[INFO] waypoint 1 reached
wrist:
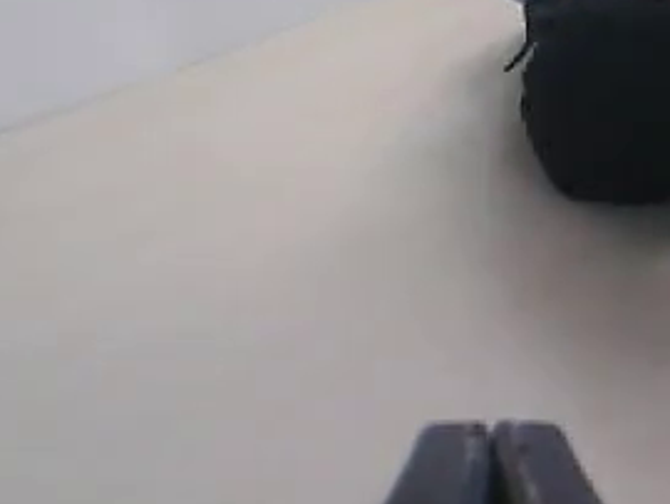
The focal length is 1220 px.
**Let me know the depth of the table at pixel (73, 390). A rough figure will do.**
669 mm

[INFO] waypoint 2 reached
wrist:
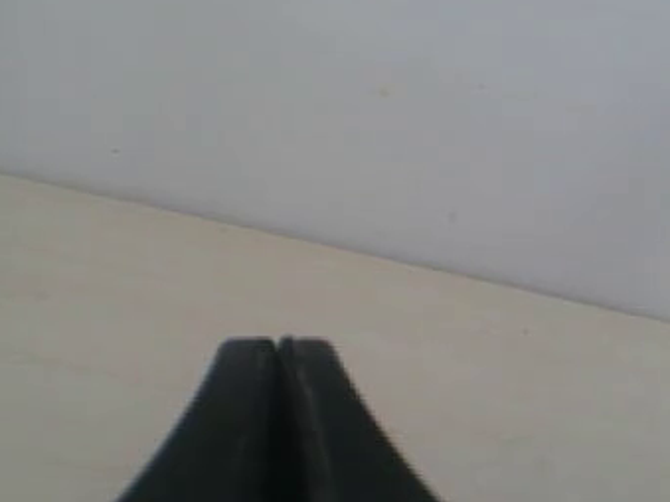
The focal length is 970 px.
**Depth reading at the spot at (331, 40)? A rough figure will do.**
628 mm

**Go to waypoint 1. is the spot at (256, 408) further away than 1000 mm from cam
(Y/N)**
N

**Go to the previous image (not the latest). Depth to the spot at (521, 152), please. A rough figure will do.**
895 mm

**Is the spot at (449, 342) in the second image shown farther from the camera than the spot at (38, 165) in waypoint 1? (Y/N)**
N

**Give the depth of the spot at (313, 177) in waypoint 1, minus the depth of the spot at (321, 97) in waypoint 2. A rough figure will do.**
194 mm

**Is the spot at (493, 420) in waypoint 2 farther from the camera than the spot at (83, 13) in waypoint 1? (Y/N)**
N

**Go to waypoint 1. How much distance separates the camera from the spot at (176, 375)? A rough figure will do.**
684 mm

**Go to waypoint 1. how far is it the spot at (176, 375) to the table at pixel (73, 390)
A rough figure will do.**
53 mm

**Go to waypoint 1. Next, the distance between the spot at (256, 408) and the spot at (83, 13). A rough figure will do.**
309 mm

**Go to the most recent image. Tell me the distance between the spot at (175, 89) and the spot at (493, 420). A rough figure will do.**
288 mm

